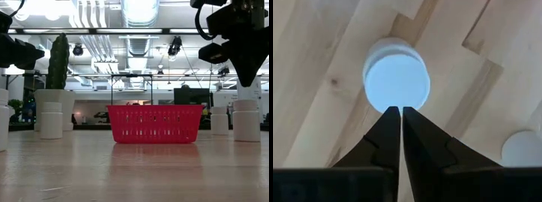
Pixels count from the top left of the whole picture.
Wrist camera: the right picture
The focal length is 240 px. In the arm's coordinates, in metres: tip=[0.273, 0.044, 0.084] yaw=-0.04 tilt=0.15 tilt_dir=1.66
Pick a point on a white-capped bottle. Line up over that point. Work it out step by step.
White-capped bottle: pixel (396, 83)
Going straight down, the gripper lands at: (400, 95)
Offset right in the image ≈ -0.002 m
Offset up in the image ≈ 0.007 m
Image right, in the arm's axes = (cos(yaw), sin(yaw)) = (cos(-0.04), sin(-0.04)) = (0.999, -0.040)
Image up, in the arm's axes = (-sin(yaw), cos(yaw)) = (0.040, 0.999)
Move = offset right × image right + offset up × image up = -0.002 × (0.999, -0.040) + 0.007 × (0.040, 0.999) = (-0.002, 0.007) m
New position = tip + move = (0.273, 0.044) + (-0.002, 0.007) = (0.271, 0.051) m
Length of the move = √((-0.002)² + 0.007²) = 0.007 m
Lined up before the move (within 0.02 m)? 0.007 < 0.02, so yes
